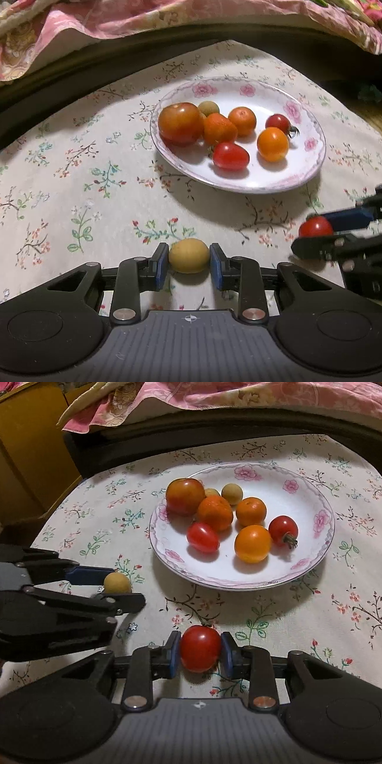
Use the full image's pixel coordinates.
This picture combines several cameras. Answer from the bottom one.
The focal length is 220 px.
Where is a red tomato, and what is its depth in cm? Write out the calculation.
Location: (200, 652)
Edge pixels: (199, 673), (202, 625)
Span in pixels = sqrt((202 - 199)^2 + (673 - 625)^2) = 48 px
Real span ≈ 3.1 cm
Distance = focal length * real span / span in pixels = 220 * 3.1 / 48 = 14.2 cm
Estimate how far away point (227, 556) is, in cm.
20.7
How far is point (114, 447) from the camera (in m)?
0.35
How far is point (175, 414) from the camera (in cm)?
30.1
